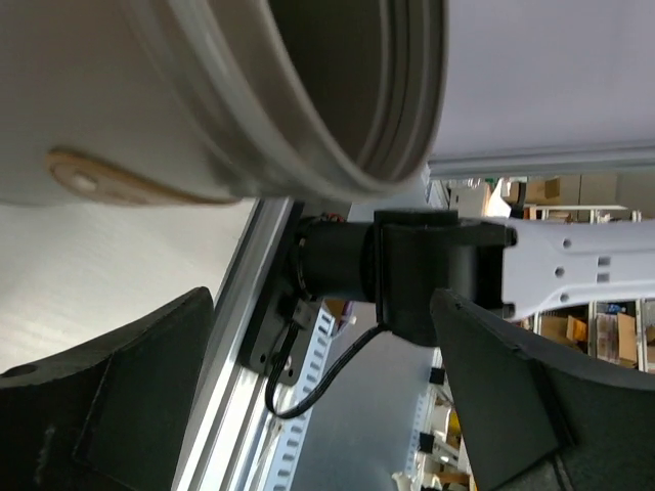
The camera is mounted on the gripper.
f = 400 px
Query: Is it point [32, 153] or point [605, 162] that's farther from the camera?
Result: Point [605, 162]
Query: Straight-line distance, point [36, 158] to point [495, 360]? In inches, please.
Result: 4.9 inches
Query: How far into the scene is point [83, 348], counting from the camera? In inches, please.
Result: 3.5 inches
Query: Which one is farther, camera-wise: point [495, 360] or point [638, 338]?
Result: Point [638, 338]
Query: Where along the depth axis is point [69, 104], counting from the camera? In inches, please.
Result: 3.0 inches
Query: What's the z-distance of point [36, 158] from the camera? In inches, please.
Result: 3.9 inches
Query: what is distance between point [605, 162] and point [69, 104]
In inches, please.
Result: 24.4 inches
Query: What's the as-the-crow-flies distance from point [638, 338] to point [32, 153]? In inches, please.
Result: 147.2 inches
